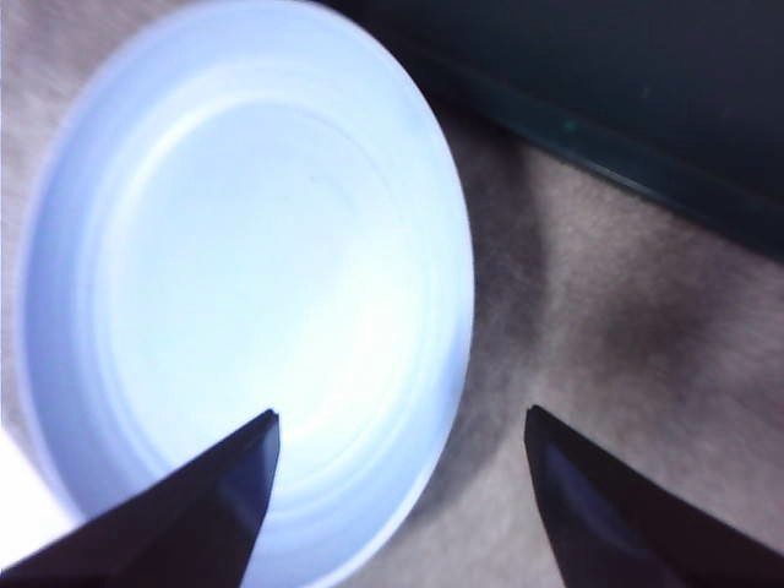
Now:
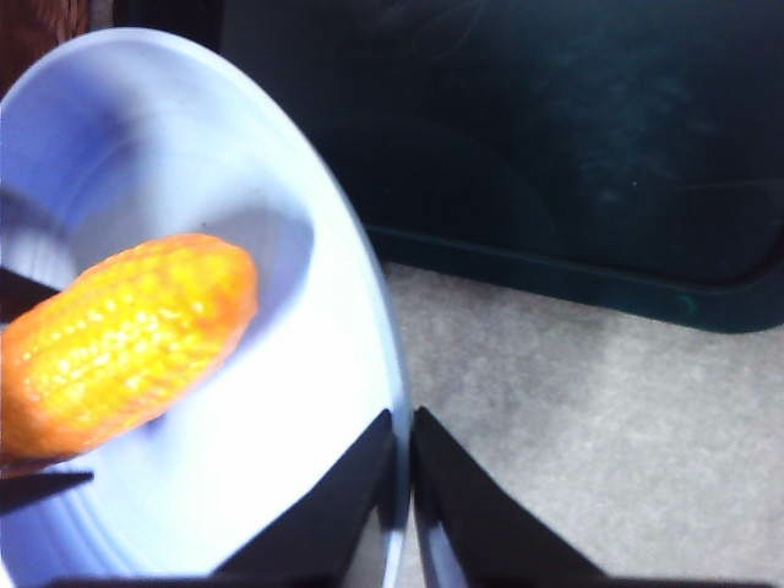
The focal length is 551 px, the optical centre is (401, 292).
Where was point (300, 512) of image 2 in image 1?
on the gripper
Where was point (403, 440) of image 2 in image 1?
on the gripper
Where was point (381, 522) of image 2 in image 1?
on the gripper
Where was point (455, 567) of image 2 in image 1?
on the gripper
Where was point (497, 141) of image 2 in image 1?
out of view
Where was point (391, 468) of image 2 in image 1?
on the gripper
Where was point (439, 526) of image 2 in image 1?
on the gripper
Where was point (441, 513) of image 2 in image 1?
on the gripper
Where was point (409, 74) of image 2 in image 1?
out of view
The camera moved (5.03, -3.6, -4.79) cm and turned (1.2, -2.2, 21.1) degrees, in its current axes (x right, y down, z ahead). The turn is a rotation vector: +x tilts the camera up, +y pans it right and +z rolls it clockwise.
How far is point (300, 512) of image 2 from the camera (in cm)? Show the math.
In image 1: it moves with the camera, so can't triangulate
Estimated depth ≈ 7.8 cm
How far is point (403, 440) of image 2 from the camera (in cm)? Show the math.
In image 1: it moves with the camera, so can't triangulate
Estimated depth ≈ 10.7 cm
